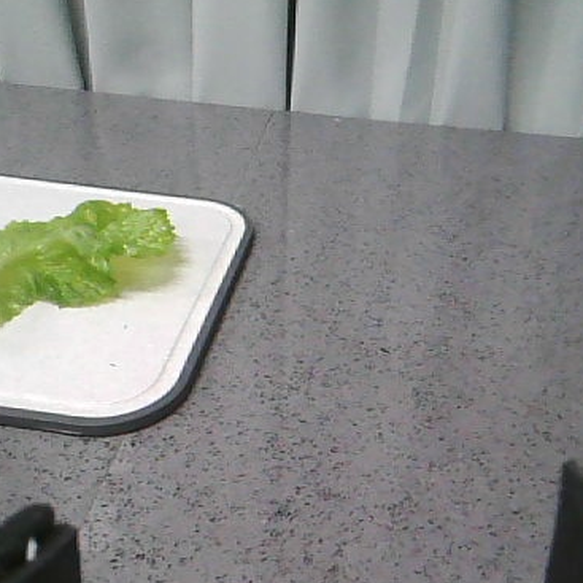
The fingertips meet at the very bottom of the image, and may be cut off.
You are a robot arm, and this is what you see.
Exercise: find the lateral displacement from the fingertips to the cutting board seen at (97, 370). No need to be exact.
Something like 4 inches to the left.

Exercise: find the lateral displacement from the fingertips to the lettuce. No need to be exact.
Something like 6 inches to the left.

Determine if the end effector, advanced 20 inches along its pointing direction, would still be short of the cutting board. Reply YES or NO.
NO

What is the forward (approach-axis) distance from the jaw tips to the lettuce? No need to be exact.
Around 14 inches forward.

